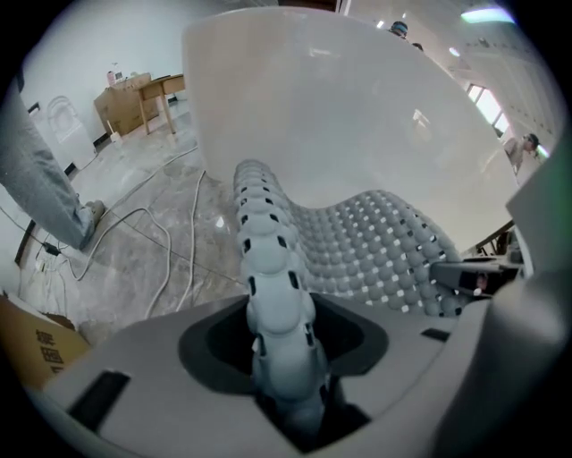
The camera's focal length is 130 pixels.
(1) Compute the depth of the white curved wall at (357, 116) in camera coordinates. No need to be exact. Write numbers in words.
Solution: twenty-three centimetres
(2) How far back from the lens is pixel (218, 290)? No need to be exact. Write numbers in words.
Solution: thirty-four centimetres
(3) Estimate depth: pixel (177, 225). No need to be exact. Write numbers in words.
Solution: forty-one centimetres
